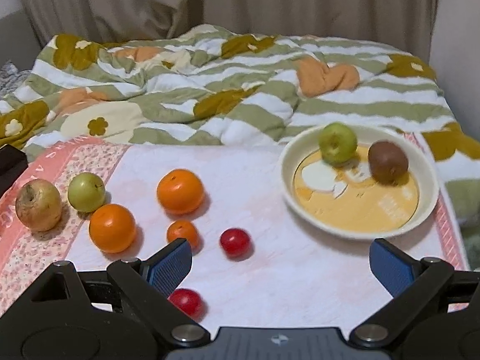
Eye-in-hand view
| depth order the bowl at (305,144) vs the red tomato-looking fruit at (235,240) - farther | The bowl. |
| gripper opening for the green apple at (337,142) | 1.9 in. |
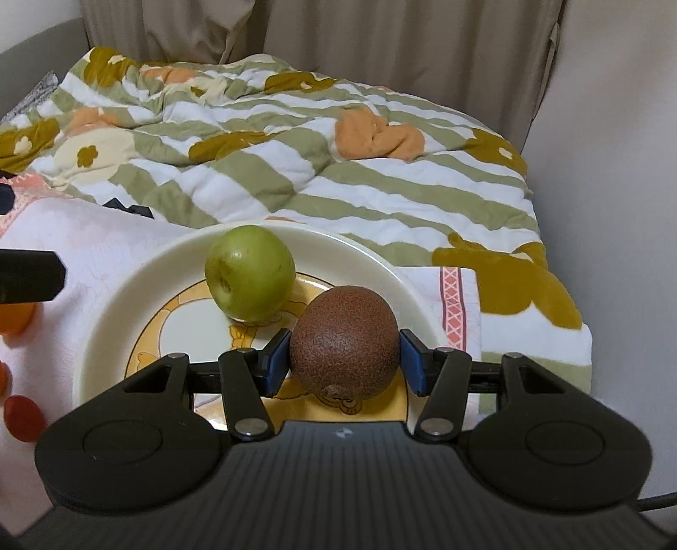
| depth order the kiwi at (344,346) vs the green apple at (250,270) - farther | The green apple. |
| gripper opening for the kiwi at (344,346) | 1.8 in. |
